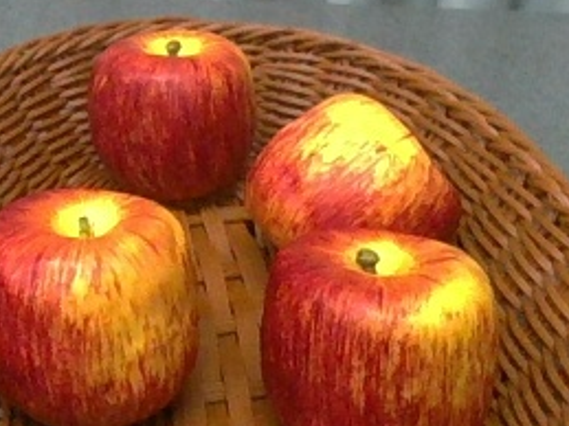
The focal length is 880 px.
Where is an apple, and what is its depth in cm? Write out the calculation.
Position in the image: (378, 352)
Edges: (262, 354), (497, 354)
Size in pixels = 497 − 262 = 235 px
Real size ≈ 6.4 cm
Distance from the camera = focal length × real size / size in pixels = 880 × 6.4 / 235 = 24.0 cm
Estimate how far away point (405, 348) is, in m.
0.225
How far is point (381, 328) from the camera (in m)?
0.227
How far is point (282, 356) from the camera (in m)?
0.244
